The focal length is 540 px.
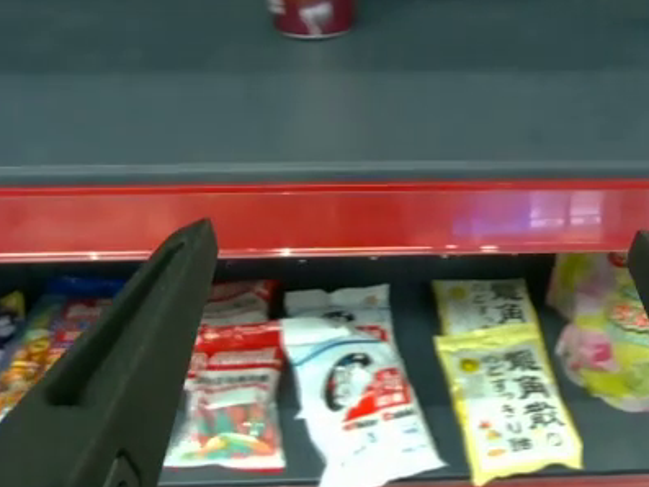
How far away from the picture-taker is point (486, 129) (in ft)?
1.021

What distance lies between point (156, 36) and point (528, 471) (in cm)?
53.6

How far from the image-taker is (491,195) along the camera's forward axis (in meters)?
0.277

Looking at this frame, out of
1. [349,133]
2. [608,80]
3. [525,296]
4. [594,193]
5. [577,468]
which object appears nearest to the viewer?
[594,193]

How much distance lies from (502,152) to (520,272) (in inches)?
18.68

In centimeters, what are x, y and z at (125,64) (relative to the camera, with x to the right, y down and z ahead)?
(-13.9, -12.6, 40.7)

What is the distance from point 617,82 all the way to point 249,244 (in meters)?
0.268

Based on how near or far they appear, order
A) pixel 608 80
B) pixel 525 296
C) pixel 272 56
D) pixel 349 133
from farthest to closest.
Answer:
pixel 525 296, pixel 272 56, pixel 608 80, pixel 349 133

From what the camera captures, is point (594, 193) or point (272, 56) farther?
point (272, 56)

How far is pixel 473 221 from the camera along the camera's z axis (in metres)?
0.284

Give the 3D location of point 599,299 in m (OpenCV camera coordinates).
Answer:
(0.305, 0.063, 0.565)

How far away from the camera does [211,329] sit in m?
0.680

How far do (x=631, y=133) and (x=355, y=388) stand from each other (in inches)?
15.35

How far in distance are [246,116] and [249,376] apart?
0.373 m

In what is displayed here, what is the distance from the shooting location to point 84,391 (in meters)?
0.085

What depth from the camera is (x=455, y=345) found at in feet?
2.144

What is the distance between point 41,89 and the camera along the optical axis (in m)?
0.383

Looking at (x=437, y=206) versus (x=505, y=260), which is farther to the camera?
(x=505, y=260)

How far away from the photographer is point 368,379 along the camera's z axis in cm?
58.4

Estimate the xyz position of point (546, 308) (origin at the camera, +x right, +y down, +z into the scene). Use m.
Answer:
(0.304, 0.089, 0.703)

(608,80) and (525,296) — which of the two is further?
(525,296)

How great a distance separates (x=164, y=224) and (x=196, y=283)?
7.30 inches

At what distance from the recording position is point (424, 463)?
550 millimetres
